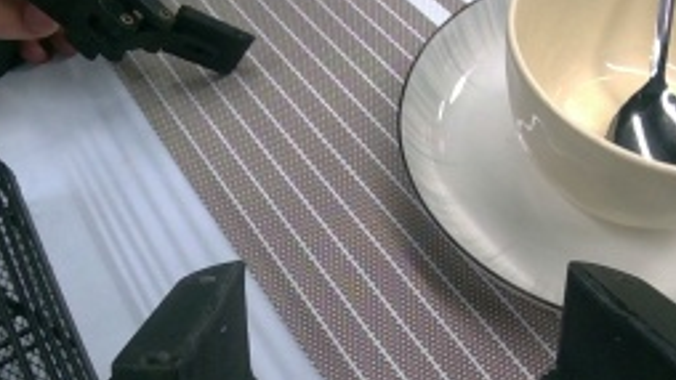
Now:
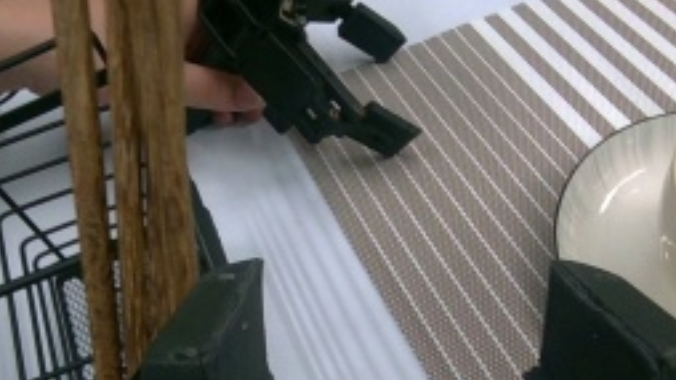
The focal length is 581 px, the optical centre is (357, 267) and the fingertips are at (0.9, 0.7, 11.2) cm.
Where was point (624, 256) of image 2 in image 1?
[487, 145]
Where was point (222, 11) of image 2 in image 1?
out of view
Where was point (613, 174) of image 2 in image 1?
[467, 54]
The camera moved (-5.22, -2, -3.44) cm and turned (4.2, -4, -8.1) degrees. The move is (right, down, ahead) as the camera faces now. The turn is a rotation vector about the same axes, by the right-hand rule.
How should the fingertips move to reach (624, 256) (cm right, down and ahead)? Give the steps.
Same point in image 1: (487, 145)
Lens distortion: small
Corrected for the turn = (487, 145) rotated by (-4.2, 4, 8.1) degrees = (542, 209)
Shift in x = 542 − 624 = -82 px
Pixels from centre = 542 − 357 = 185 px
Depth = (focal length × move right − pixels from centre × move ahead) / shift = (581 × (-5.22) − 185 × (-3.44)) / (-82) = (-3032.82 − (-636.4)) / (-82) = -2396.42 / (-82) = 29.2 cm
Right of the camera = (x − centre x) × depth / focal length = (624 − 357) × 29.2 / 581 = 13.4 cm
Down from the camera = (y − centre y) × depth / focal length = (256 − 267) × 29.2 / 581 = -0.6 cm
From the fingertips = (right, down, depth) − fingertips = (13.4, -0.6, 29.2) − (0.9, 0.7, 11.2) = (12.5, -1.3, 18.0) cm
Would the fingertips close on that exact spot? no
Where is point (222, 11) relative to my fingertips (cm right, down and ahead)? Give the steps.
Same point in image 1: out of view, so can't triangulate
Depth by eye ≈ 27.9 cm
Right of the camera ≈ -6.6 cm
Down from the camera ≈ -12.4 cm
From the fingertips = (right, down, depth) − fingertips = (-6.6, -12.4, 27.9) − (0.9, 0.7, 11.2) = (-7.5, -13.1, 16.7) cm
Would the fingertips close on that exact spot? no
